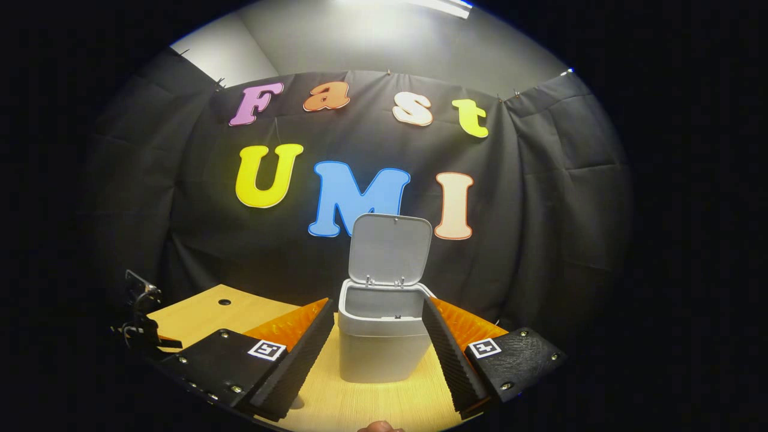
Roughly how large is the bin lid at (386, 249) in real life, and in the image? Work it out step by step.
True size ≈ 19.3 cm
Edges: (350, 246), (428, 253)
Size in pixels = √((428 - 350)² + (253 - 246)²) = 78 px
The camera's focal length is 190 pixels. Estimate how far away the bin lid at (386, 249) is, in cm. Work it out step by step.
Distance from the camera = focal length × true size / size in pixels = 190 × 19.3 / 78 = 47.0 cm
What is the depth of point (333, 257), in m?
0.67
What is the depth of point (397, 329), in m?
0.26
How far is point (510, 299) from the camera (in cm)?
66.2
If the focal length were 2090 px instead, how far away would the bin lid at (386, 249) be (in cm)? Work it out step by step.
Distance from the camera = focal length × true size / size in pixels = 2090 × 19.3 / 78 = 517.1 cm
